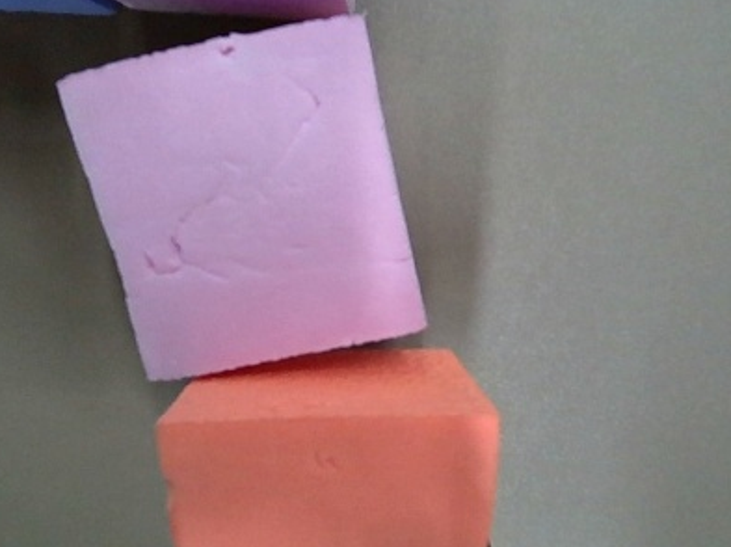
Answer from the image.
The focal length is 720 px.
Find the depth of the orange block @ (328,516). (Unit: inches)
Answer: 4.8 inches.
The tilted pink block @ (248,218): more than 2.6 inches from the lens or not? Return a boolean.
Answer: True
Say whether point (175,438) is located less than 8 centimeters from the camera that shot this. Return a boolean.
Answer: False
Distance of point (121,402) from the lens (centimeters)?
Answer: 21.1 centimeters.
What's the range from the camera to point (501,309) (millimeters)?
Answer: 204 millimeters.
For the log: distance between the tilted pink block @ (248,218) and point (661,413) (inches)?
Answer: 5.5 inches.
